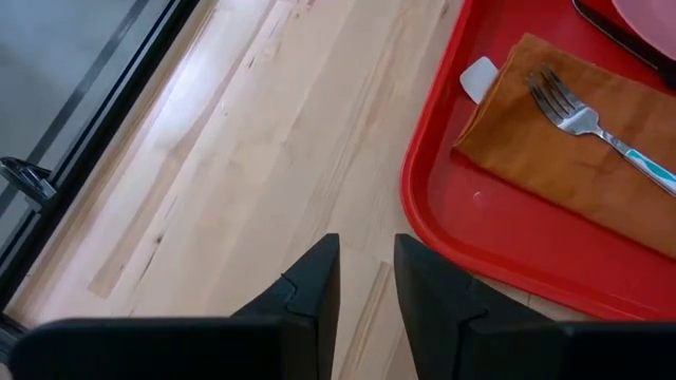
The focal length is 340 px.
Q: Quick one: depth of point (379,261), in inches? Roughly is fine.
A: Around 11 inches
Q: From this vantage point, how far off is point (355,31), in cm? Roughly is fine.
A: Around 35 centimeters
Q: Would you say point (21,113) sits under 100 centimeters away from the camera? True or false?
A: False
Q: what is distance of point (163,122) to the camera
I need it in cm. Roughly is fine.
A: Around 35 centimeters
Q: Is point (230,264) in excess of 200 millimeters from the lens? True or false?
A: True
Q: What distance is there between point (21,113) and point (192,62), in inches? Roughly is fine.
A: Around 72 inches
